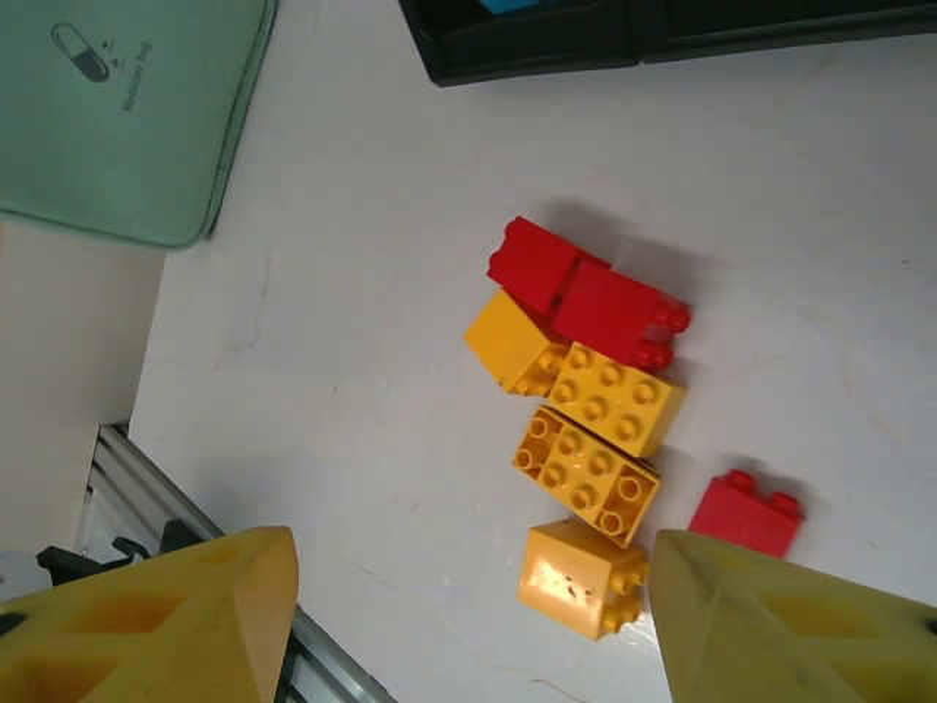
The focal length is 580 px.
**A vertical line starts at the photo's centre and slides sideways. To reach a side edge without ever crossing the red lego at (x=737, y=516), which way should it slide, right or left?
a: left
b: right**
a

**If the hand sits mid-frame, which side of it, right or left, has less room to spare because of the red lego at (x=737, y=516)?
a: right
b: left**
a

